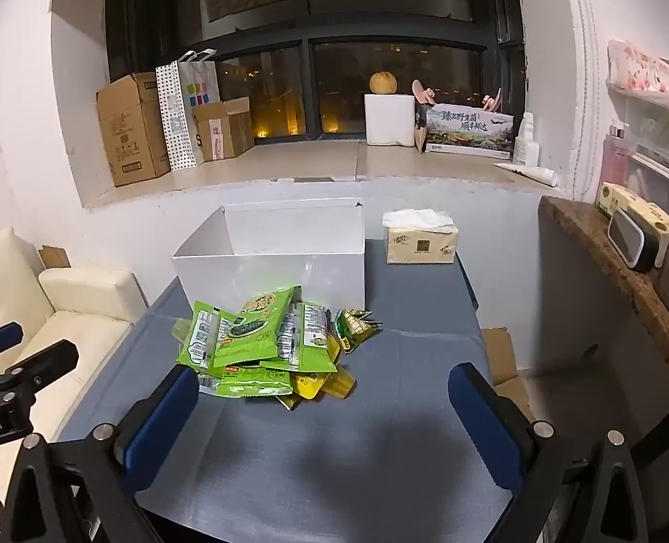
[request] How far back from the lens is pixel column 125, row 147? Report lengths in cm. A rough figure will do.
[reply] 80
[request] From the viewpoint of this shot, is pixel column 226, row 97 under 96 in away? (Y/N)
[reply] Y
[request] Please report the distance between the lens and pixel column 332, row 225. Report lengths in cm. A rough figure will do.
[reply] 58
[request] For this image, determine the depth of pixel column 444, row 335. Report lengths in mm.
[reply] 409
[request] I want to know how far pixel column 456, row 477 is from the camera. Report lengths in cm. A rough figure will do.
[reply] 24
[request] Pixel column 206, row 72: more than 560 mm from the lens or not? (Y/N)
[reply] Y
